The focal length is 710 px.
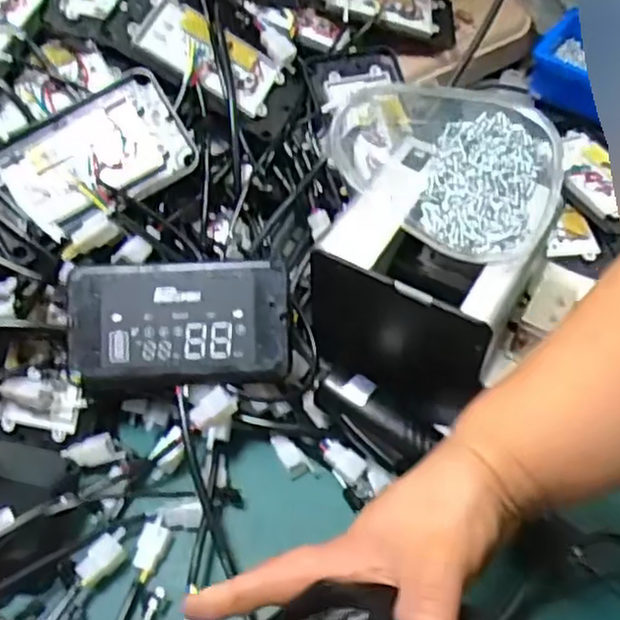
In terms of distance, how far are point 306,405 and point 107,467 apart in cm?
15.0

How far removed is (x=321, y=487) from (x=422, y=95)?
28.3 cm

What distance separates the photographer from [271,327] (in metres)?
0.50

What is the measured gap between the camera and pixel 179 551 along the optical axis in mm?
486

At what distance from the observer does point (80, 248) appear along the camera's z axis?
0.52m

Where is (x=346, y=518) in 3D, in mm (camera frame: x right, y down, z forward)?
(25, 145, 492)

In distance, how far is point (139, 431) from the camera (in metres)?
0.53

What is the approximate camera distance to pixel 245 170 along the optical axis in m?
0.56

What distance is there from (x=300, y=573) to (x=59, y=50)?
45.0 centimetres

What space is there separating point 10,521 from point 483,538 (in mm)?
307

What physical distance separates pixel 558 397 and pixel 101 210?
0.34 m

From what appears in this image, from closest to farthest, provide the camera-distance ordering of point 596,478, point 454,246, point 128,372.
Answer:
point 596,478 < point 454,246 < point 128,372

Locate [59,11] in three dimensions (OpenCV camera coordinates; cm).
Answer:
(-20.1, -24.0, 57.9)

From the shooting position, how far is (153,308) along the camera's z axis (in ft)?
1.64

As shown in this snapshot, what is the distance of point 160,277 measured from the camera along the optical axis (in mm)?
502

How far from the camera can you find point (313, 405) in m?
0.52

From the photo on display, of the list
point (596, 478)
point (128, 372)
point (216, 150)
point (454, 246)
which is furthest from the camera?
point (216, 150)

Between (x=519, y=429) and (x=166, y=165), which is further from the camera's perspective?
(x=166, y=165)

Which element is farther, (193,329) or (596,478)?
(193,329)

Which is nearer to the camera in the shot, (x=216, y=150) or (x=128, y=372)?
(x=128, y=372)

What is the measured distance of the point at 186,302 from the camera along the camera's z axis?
499 millimetres

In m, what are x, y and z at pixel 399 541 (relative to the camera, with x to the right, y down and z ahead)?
(0.040, 0.103, 0.315)

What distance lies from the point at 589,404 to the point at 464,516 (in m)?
0.08
